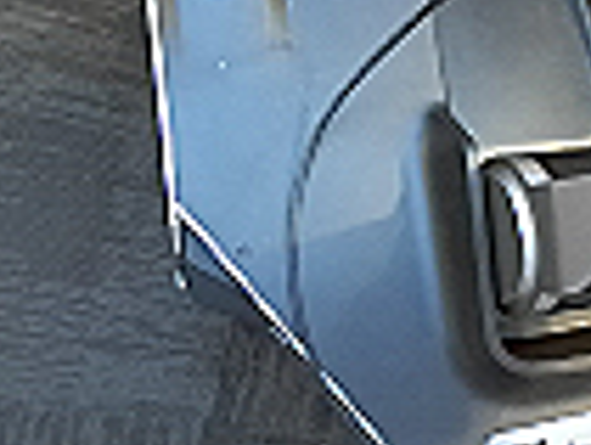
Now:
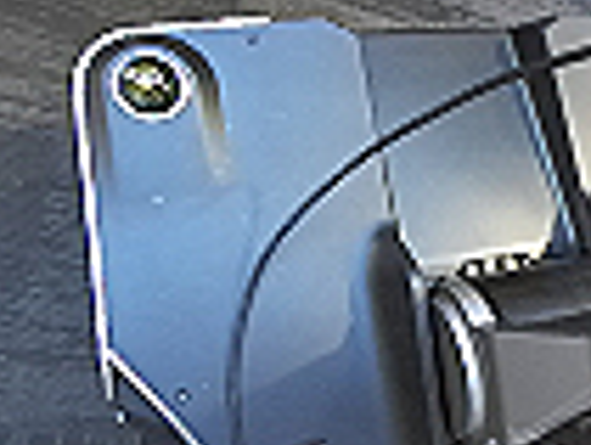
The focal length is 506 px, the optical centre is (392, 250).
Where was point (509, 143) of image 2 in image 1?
[560, 43]
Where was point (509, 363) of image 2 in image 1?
[567, 209]
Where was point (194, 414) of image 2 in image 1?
[255, 268]
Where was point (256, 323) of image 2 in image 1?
[311, 193]
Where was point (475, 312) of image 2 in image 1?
[531, 174]
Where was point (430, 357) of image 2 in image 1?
[482, 229]
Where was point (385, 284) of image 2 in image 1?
[438, 161]
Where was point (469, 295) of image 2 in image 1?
[525, 161]
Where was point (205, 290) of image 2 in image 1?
[265, 155]
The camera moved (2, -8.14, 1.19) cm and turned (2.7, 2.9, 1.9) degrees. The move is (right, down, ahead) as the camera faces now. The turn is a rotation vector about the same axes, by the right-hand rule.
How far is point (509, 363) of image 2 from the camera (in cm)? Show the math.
Match in image 1: (567, 209)
Lens distortion: small
Corrected for the turn = (567, 209) rotated by (-2.7, -2.9, -1.9) degrees = (537, 228)
Shift in y = 228 − 363 = -135 px
Pixels from centre = 228 − 250 = -22 px
Depth = (focal length × move down − pixels from centre × move ahead) ÷ shift = (506 × (-8.14) − (-22) × 1.19) ÷ (-135) = (-4118.84 − (-26.18)) ÷ (-135) = -4092.66 ÷ (-135) = 30.3 cm
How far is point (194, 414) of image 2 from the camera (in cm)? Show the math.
Match in image 1: (255, 268)
Lens distortion: small
Corrected for the turn = (255, 268) rotated by (-2.7, -2.9, -1.9) degrees = (228, 297)
Shift in y = 297 − 414 = -117 px
Pixels from centre = 297 − 250 = 47 px
Depth = (focal length × move down − pixels from centre × move ahead) ÷ shift = (506 × (-8.14) − 47 × 1.19) ÷ (-117) = (-4118.84 − 55.93) ÷ (-117) = -4174.77 ÷ (-117) = 35.7 cm
